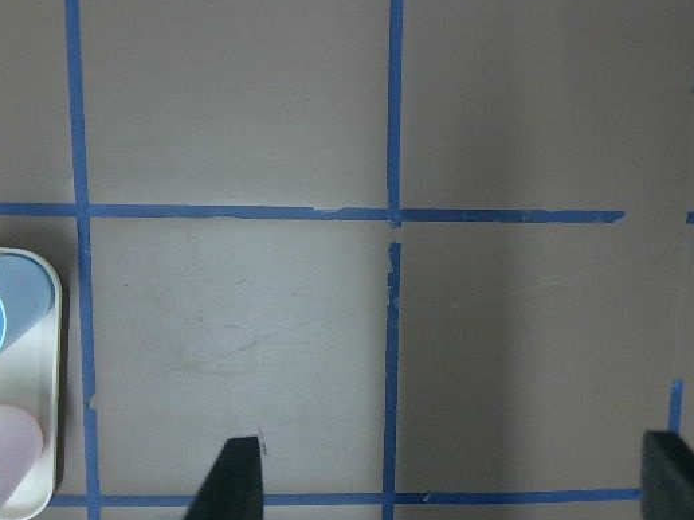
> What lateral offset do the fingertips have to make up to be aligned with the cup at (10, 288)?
left 27.6 cm
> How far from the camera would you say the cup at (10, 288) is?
41.7 cm
